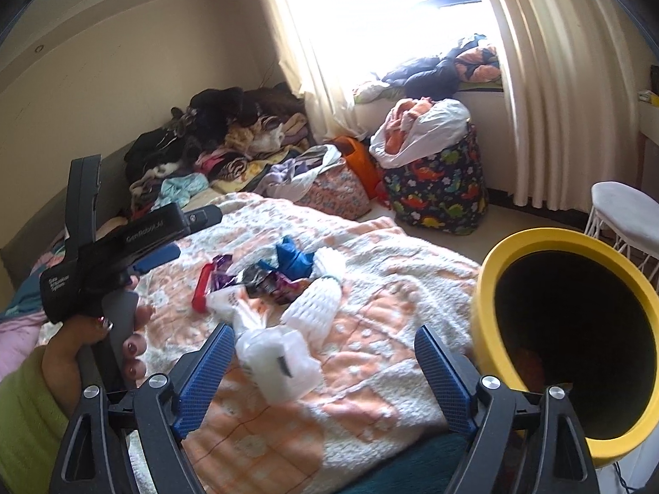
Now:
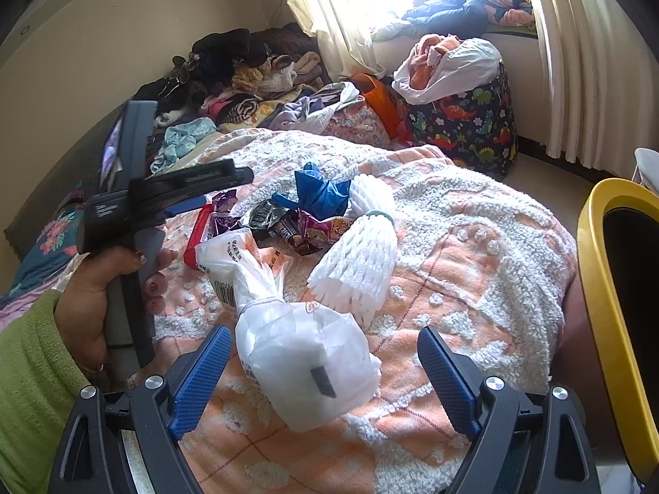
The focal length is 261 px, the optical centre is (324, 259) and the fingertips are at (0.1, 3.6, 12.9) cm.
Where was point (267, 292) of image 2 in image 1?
[255, 326]
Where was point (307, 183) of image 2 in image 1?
[285, 253]
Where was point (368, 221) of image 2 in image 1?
[321, 282]
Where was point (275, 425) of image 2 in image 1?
[258, 410]
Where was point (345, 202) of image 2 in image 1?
[310, 268]
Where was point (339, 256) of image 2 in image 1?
[299, 304]
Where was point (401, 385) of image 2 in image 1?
[339, 385]
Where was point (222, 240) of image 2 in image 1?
[225, 292]
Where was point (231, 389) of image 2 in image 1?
[229, 388]
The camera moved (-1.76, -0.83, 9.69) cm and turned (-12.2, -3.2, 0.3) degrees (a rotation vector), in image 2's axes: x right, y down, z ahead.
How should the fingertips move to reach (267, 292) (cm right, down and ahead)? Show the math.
Same point in image 1: (255, 326)
Lens distortion: too large to triangulate
Depth ≈ 16.2 cm
Right of the camera = (x − centre x) × depth / focal length = (267 − 324) × 16.2 / 261 = -3.5 cm
Down from the camera = (y − centre y) × depth / focal length = (292 − 259) × 16.2 / 261 = 2.0 cm
Offset = (right, down, depth) − fingertips = (-3.5, 2.0, 16.2) − (0.1, 3.6, 12.9) = (-3.6, -1.6, 3.3) cm
Would the fingertips close on that exact spot? no
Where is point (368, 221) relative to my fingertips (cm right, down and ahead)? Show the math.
Same point in image 1: (321, 282)
Lens distortion: small
With the camera's turn undone = (321, 282) rotated by (12.2, 3.2, -0.3) degrees = (336, 226)
Disparity in x = 336 − 368 = -32 px
Pixels from centre = 336 − 324 = 12 px
Depth = (focal length × move right − pixels from centre × move ahead) / disparity = (261 × (-1.76) − 12 × 9.69) / (-32) = (-459.36 − 116.28) / (-32) = -575.64 / (-32) = 18.0 cm
Right of the camera = (x − centre x) × depth / focal length = (368 − 324) × 18.0 / 261 = 3.0 cm
Down from the camera = (y − centre y) × depth / focal length = (221 − 259) × 18.0 / 261 = -2.6 cm
Offset = (right, down, depth) − fingertips = (3.0, -2.6, 18.0) − (0.1, 3.6, 12.9) = (2.9, -6.2, 5.1) cm
Would the fingertips close on that exact spot? no
